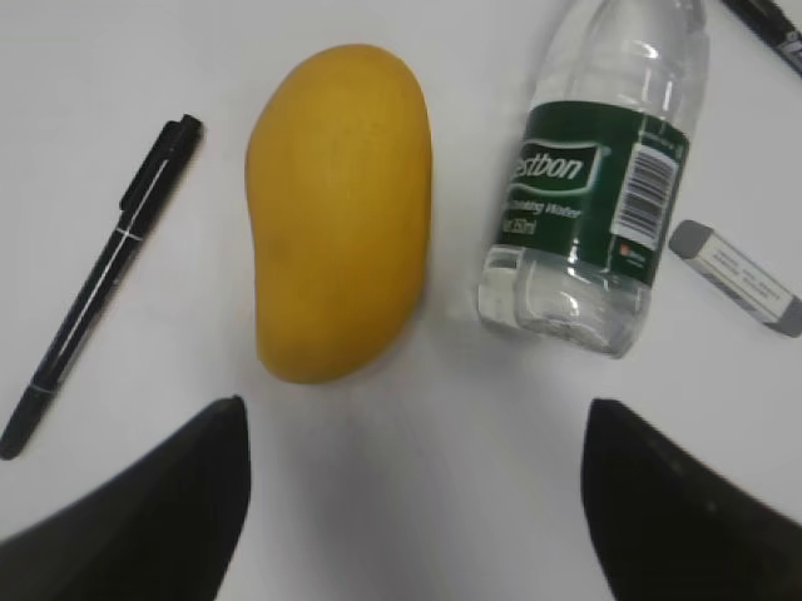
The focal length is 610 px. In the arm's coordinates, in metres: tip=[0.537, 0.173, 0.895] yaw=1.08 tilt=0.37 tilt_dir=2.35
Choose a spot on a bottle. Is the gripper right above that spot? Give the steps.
Bottle: at (569, 269)
Spot straight below the gripper: (373, 361)
Error right in the picture ≈ 0.061 m
Error up in the picture ≈ 0.037 m
Picture right, in the arm's axes = (cos(yaw), sin(yaw)) = (cos(1.08), sin(1.08)) = (0.471, 0.882)
Picture up, in the arm's axes = (-sin(yaw), cos(yaw)) = (-0.882, 0.471)
Move = error right × picture right + error up × picture up = 0.061 × (0.471, 0.882) + 0.037 × (-0.882, 0.471) = (-0.004, 0.071) m
Goal = tip + move = (0.537, 0.173) + (-0.004, 0.071) = (0.533, 0.244) m
Distance to move = √((-0.004)² + 0.071²) = 0.071 m
Lined up (within 0.02 m)? 0.071 ≥ 0.02, so no
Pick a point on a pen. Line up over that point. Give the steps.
Pen: at (143, 200)
Spot straight below the gripper: (373, 361)
Error right in the picture ≈ -0.085 m
Error up in the picture ≈ 0.061 m
Picture right, in the arm's axes = (cos(yaw), sin(yaw)) = (cos(1.08), sin(1.08)) = (0.471, 0.882)
Picture up, in the arm's axes = (-sin(yaw), cos(yaw)) = (-0.882, 0.471)
Move = error right × picture right + error up × picture up = -0.085 × (0.471, 0.882) + 0.061 × (-0.882, 0.471) = (-0.094, -0.046) m
Goal = tip + move = (0.537, 0.173) + (-0.094, -0.046) = (0.443, 0.127) m
Distance to move = √((-0.094)² + (-0.046)²) = 0.105 m
Lined up before the move (within 0.02 m)? 0.105 ≥ 0.02, so no
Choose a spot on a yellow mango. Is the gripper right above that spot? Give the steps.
Yellow mango: at (338, 169)
Spot straight below the gripper: (373, 361)
Error right in the picture ≈ -0.014 m
Error up in the picture ≈ 0.067 m
Picture right, in the arm's axes = (cos(yaw), sin(yaw)) = (cos(1.08), sin(1.08)) = (0.471, 0.882)
Picture up, in the arm's axes = (-sin(yaw), cos(yaw)) = (-0.882, 0.471)
Move = error right × picture right + error up × picture up = -0.014 × (0.471, 0.882) + 0.067 × (-0.882, 0.471) = (-0.066, 0.019) m
Goal = tip + move = (0.537, 0.173) + (-0.066, 0.019) = (0.471, 0.192) m
Distance to move = √((-0.066)² + 0.019²) = 0.069 m
Lined up (within 0.02 m)? 0.069 ≥ 0.02, so no
